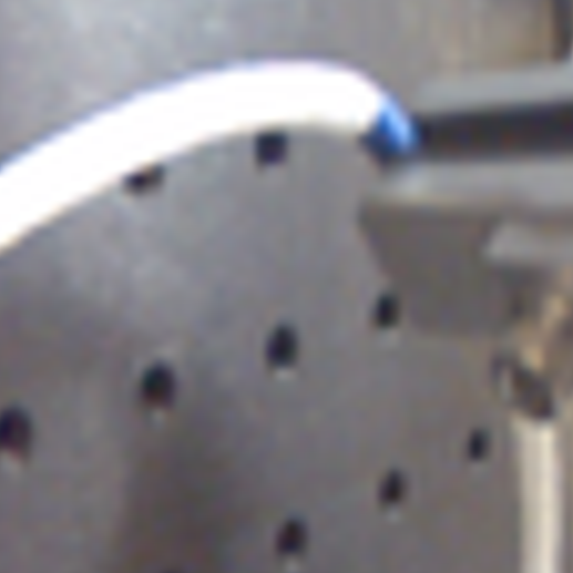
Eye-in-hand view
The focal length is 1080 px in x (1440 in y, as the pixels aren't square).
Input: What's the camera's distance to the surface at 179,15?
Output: The camera is 15.3 centimetres from the surface at 179,15.
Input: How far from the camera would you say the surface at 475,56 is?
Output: 20.0 centimetres.
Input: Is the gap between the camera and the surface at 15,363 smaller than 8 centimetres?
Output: No
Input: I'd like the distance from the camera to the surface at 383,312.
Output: Approximately 19.4 centimetres.
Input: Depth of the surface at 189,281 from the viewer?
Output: Approximately 15.8 centimetres.
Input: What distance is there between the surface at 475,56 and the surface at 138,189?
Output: Estimated: 7.5 centimetres.
